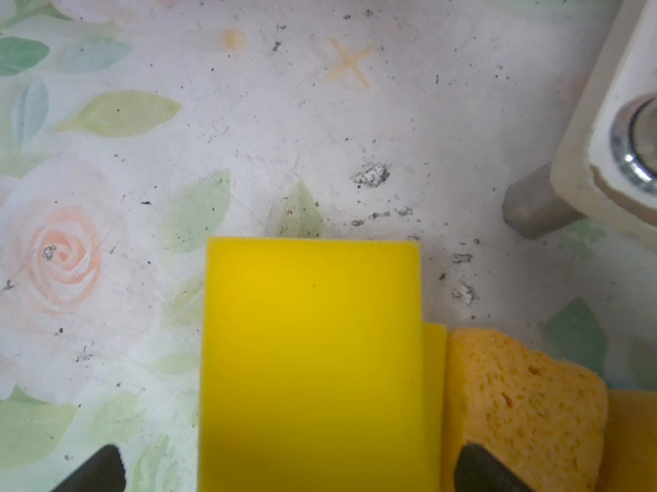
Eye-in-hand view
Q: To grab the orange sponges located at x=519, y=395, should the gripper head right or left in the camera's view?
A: right
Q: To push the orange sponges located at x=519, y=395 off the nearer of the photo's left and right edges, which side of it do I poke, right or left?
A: left
